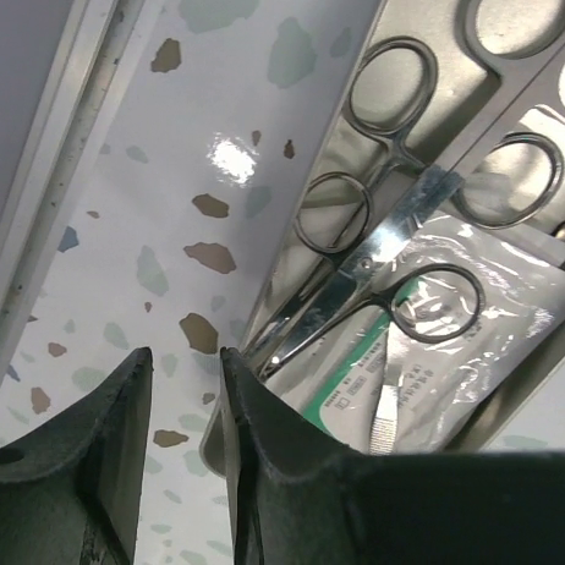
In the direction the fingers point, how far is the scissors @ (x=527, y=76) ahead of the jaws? Around 4.5 centimetres forward.
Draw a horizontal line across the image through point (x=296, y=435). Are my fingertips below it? No.
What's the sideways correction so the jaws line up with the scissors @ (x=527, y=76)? Roughly 9.5 centimetres to the right.
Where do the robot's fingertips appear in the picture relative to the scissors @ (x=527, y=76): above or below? The robot's fingertips appear below the scissors @ (x=527, y=76) in the picture.
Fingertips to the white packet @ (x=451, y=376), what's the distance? Something like 9.0 centimetres.
